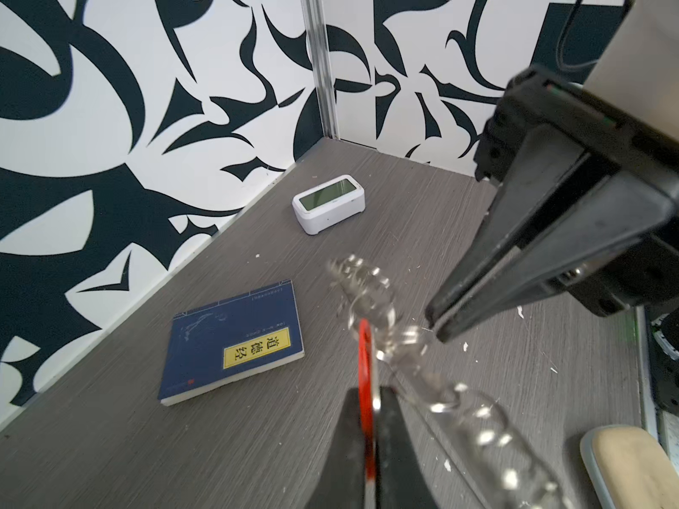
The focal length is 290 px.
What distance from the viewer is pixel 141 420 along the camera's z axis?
0.404 m

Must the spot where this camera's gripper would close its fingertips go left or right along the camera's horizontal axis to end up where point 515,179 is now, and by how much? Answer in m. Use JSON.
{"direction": "right", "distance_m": 0.057}

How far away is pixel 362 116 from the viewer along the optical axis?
757mm

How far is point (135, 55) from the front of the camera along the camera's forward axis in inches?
16.83

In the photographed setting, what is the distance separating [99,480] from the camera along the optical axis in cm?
36.9

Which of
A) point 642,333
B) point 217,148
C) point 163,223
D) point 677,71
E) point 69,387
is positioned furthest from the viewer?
point 217,148

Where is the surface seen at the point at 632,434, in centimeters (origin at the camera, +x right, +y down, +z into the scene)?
(30.4, 17.6, 27.1)

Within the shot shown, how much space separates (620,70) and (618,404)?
413 millimetres

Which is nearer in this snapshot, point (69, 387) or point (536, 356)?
point (536, 356)

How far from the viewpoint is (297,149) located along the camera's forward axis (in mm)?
761

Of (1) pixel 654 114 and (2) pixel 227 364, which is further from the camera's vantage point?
(2) pixel 227 364

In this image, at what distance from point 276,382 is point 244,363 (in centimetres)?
5.1

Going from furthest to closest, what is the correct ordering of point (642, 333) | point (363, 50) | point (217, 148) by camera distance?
1. point (363, 50)
2. point (217, 148)
3. point (642, 333)

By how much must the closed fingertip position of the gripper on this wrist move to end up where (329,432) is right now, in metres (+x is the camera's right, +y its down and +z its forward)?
(-0.018, 0.156, 0.264)

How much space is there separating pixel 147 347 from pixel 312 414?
278 millimetres

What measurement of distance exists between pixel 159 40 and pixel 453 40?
507 mm

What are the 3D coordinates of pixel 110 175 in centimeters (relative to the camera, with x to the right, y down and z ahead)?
(-33.7, -11.0, 45.5)

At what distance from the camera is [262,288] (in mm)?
491

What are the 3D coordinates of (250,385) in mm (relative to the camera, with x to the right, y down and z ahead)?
(-118, 166, 408)

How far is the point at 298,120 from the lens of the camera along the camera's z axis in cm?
73.0

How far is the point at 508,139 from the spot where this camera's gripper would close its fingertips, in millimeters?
120

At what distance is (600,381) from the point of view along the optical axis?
342 millimetres

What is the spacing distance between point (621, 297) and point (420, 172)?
22.66 inches

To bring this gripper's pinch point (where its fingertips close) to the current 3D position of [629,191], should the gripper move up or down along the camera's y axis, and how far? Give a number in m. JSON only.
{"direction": "up", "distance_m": 0.066}

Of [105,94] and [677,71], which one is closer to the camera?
[677,71]

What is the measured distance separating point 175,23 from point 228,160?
218 millimetres

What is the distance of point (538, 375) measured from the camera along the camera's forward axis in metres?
0.358
